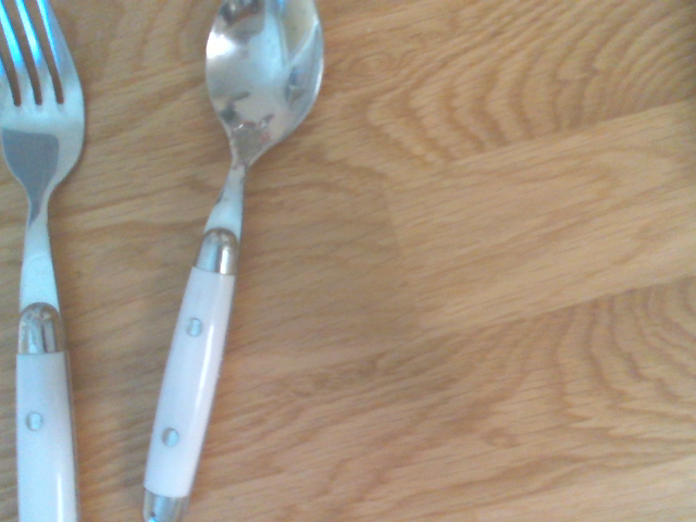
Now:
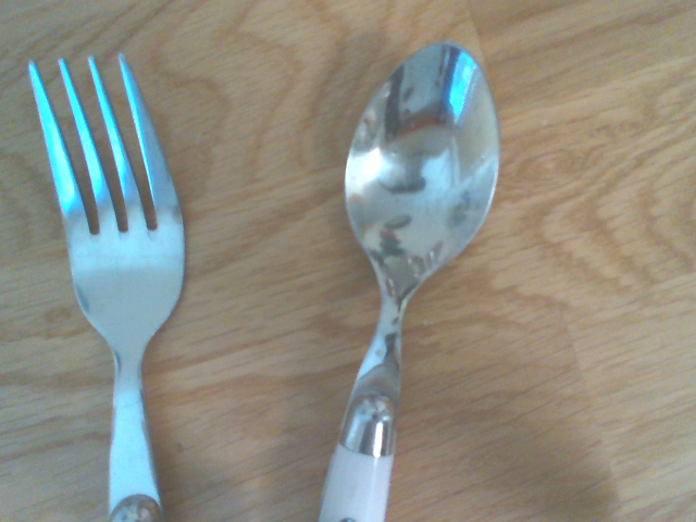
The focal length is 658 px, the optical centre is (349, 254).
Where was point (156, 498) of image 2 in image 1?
[56, 308]
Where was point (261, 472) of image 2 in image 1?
[141, 296]
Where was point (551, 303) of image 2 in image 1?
[372, 173]
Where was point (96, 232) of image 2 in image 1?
[18, 103]
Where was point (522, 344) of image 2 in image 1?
[348, 204]
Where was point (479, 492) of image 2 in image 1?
[309, 316]
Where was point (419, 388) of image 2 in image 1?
[266, 236]
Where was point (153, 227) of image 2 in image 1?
[61, 101]
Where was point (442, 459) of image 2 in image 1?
[282, 291]
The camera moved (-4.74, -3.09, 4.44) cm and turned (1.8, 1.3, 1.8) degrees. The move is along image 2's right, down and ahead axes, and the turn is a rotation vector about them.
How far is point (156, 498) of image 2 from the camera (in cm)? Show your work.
Match in image 1: (56, 308)
Lens distortion: small
Without the rotation = (56, 308) rotated by (-1.8, -1.3, -1.8) degrees = (39, 339)
Parallax in y = 339 - 498 = -159 px
Pixels from centre = 339 - 254 = 85 px
Depth = (focal length * move down - pixels from centre * move ahead) / parallax = (658 * (-3.09) - 85 * 4.44) / (-159) = (-2033.22 - 377.4) / (-159) = -2410.62 / (-159) = 15.2 cm
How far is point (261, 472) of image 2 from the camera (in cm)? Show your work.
Match in image 1: (141, 296)
Lens distortion: small
Without the rotation = (141, 296) rotated by (-1.8, -1.3, -1.8) degrees = (126, 324)
Parallax in y = 324 - 472 = -148 px
Pixels from centre = 324 - 254 = 70 px
Depth = (focal length * move down - pixels from centre * move ahead) / parallax = (658 * (-3.09) - 70 * 4.44) / (-148) = (-2033.22 - 310.8) / (-148) = -2344.02 / (-148) = 15.8 cm
